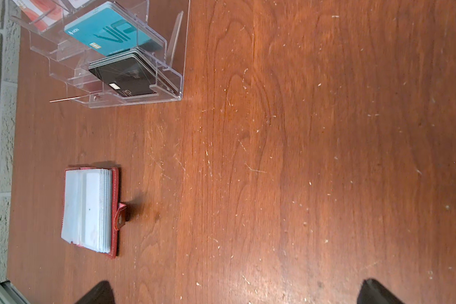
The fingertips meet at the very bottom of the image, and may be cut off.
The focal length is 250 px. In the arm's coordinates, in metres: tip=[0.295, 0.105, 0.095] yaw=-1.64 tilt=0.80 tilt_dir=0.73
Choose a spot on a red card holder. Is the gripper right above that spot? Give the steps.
Red card holder: at (114, 198)
Going straight down, the gripper lands at: (313, 237)
Error right in the image ≈ -0.242 m
Error up in the image ≈ 0.010 m
Image right, in the arm's axes = (cos(yaw), sin(yaw)) = (cos(-1.64), sin(-1.64)) = (-0.069, -0.998)
Image up, in the arm's axes = (-sin(yaw), cos(yaw)) = (0.998, -0.069)
Move = error right × image right + error up × image up = -0.242 × (-0.069, -0.998) + 0.010 × (0.998, -0.069) = (0.027, 0.241) m
Target = tip + move = (0.295, 0.105) + (0.027, 0.241) = (0.322, 0.346) m
Length of the move = √(0.027² + 0.241²) = 0.243 m
Lined up (within 0.02 m)? 0.243 ≥ 0.02, so no
